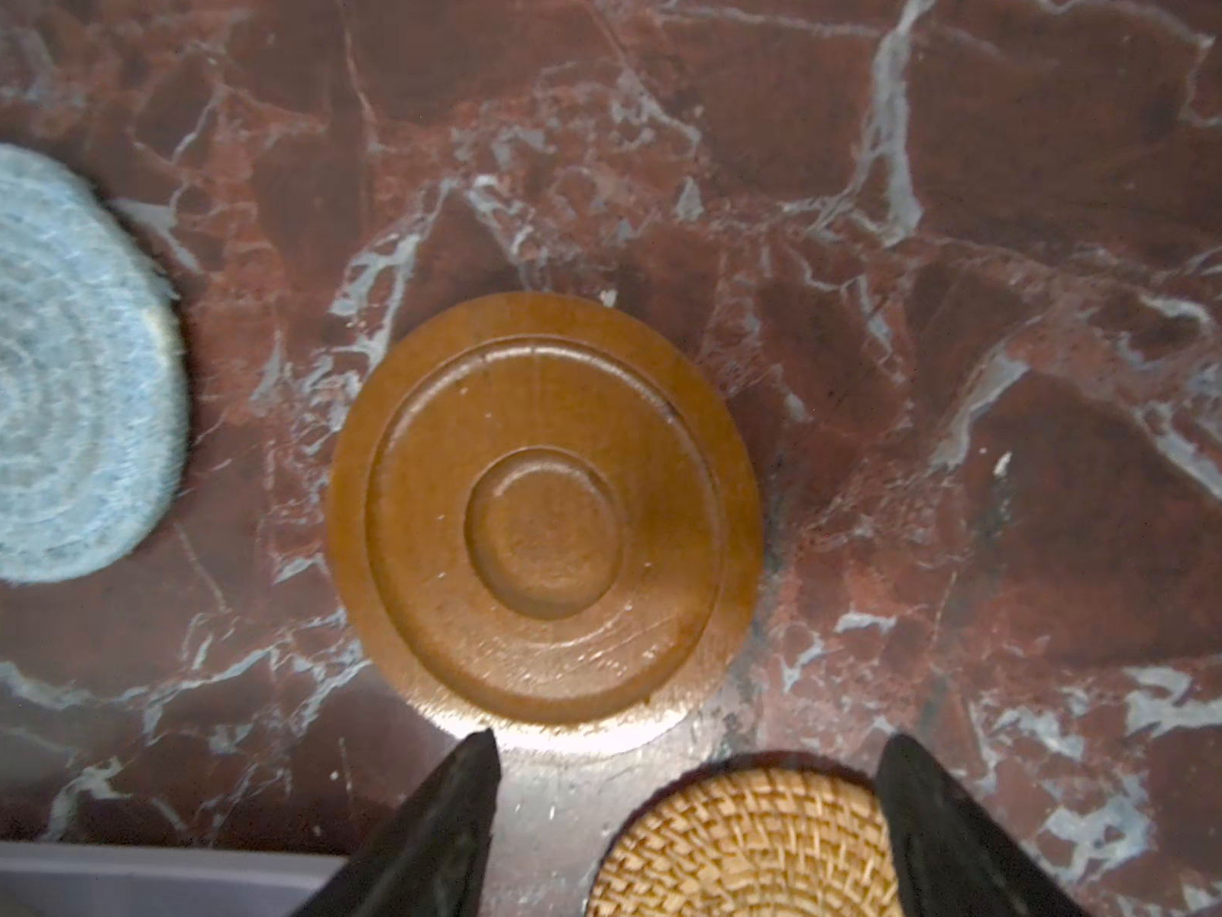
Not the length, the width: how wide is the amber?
about 10.7cm
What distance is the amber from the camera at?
about 12.8cm
